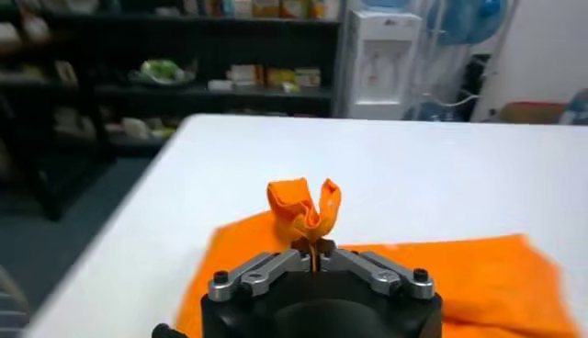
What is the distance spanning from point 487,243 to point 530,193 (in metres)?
0.160

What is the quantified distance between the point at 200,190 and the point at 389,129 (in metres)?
0.381

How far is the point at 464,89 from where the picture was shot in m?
1.842

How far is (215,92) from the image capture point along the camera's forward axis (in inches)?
66.08

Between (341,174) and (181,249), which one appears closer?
(181,249)

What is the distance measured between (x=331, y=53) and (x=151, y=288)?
1758 mm

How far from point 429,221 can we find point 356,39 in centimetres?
131.2

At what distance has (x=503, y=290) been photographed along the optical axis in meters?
0.284

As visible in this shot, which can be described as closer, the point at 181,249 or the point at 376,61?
the point at 181,249

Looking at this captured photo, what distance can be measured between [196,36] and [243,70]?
34.6 centimetres

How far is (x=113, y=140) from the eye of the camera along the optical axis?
187.2cm

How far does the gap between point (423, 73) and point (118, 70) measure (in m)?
1.870

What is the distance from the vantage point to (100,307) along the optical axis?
27.7cm

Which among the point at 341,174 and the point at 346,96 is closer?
the point at 341,174

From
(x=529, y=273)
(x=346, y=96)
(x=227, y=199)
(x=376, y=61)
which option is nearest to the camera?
(x=529, y=273)

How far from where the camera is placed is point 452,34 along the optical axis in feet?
4.801

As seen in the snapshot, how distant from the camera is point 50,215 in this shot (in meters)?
1.447

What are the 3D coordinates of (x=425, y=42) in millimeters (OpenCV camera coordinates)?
(736, -735, 1707)

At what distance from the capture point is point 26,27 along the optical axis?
134.9cm

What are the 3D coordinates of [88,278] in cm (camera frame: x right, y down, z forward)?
(-21.0, 10.8, 30.1)

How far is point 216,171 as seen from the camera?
464 millimetres

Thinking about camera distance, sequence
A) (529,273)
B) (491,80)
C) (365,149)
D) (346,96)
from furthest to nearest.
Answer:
(491,80), (346,96), (365,149), (529,273)

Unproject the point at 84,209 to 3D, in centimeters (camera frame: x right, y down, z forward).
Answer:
(-110.0, 19.7, 155.2)
